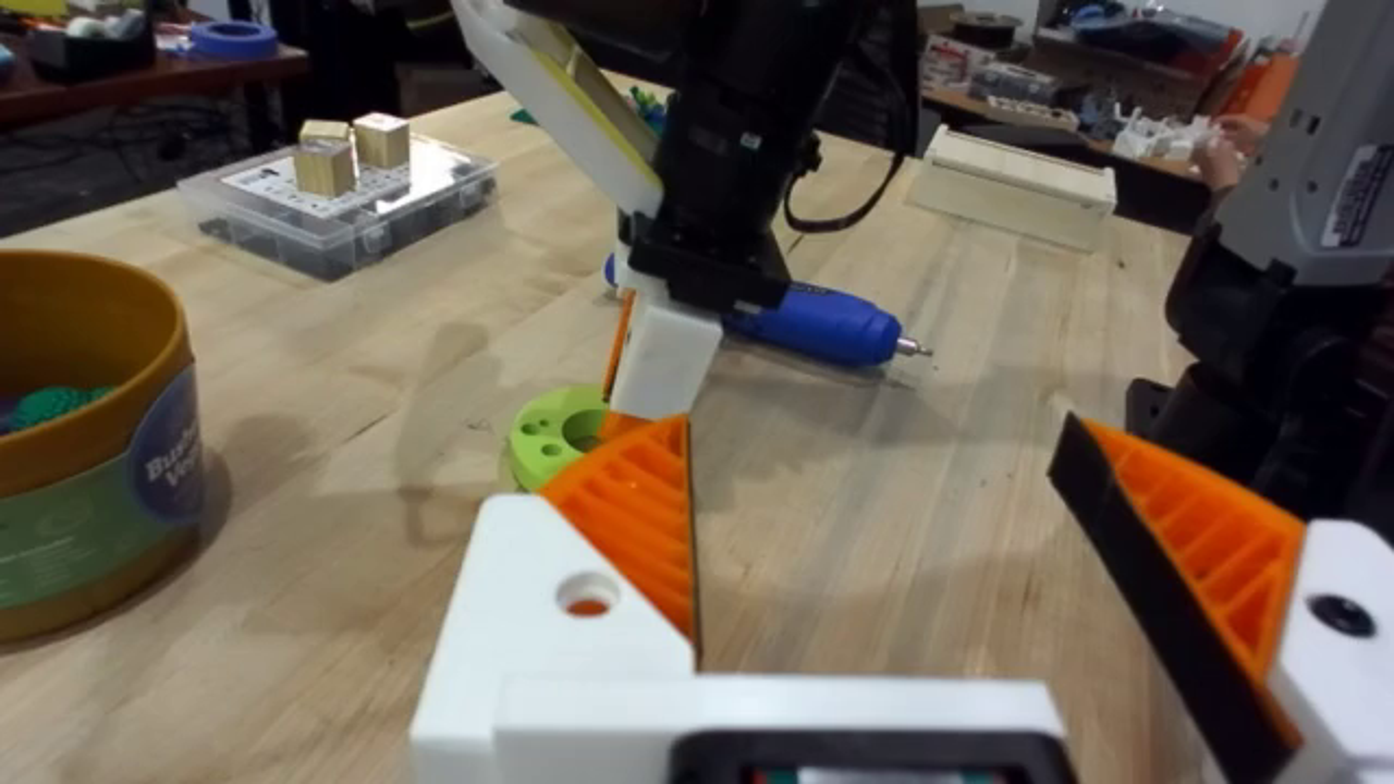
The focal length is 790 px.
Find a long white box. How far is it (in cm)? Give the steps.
Position in the image: (1024, 188)
Edges: (922, 162), (1108, 215)
Span in the image = √((1108 - 922)² + (215 - 162)²) = 193 px
True span ≈ 20.0 cm
Distance from the camera = focal length · true span / span in the image = 790 · 20.0 / 193 = 81.9 cm
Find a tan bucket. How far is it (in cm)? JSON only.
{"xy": [88, 467], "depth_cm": 26.4}
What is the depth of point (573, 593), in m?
0.110
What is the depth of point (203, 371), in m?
0.434
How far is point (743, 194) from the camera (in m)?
0.298
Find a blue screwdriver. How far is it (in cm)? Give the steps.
Position in the image: (804, 325)
Edges: (811, 358), (831, 289)
Span in the image = √((831 - 811)² + (358 - 289)²) = 72 px
True span ≈ 4.8 cm
Distance from the camera = focal length · true span / span in the image = 790 · 4.8 / 72 = 52.7 cm
